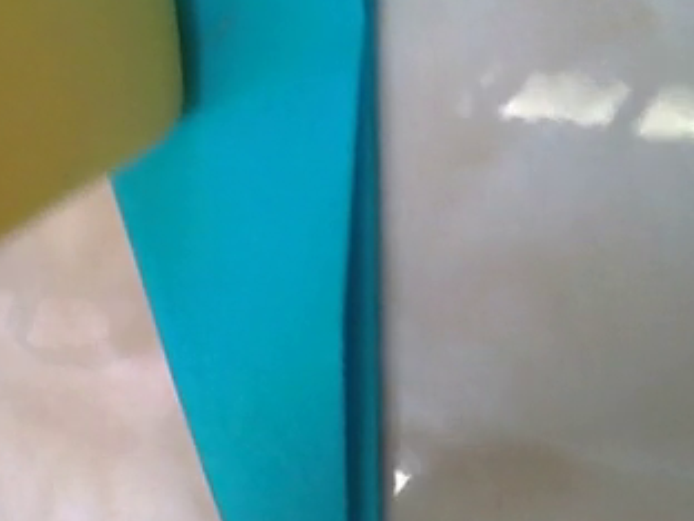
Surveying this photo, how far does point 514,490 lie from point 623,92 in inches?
1.13

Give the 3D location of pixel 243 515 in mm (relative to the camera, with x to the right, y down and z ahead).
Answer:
(-10, 25, 82)

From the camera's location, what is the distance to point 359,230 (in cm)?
7.1

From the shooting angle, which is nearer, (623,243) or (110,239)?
(623,243)

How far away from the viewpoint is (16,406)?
0.103m

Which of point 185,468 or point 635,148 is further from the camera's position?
point 185,468

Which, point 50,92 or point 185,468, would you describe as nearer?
point 50,92

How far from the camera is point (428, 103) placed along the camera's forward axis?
2.66 inches

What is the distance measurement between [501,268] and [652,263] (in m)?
0.010

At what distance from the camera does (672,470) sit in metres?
0.060

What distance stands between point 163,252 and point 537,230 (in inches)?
1.44

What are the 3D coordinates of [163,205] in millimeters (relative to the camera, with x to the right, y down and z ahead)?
(-18, -5, 83)

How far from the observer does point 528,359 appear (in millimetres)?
65

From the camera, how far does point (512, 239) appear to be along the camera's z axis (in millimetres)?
65

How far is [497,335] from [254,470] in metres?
0.028

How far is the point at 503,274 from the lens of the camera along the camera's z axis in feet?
0.215

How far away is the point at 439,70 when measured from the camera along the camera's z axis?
0.067 metres

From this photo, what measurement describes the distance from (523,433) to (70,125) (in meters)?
0.039

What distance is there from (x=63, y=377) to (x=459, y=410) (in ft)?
0.164

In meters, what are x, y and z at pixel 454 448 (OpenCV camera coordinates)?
(0.008, 0.015, 0.069)

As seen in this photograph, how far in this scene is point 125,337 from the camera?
0.295ft
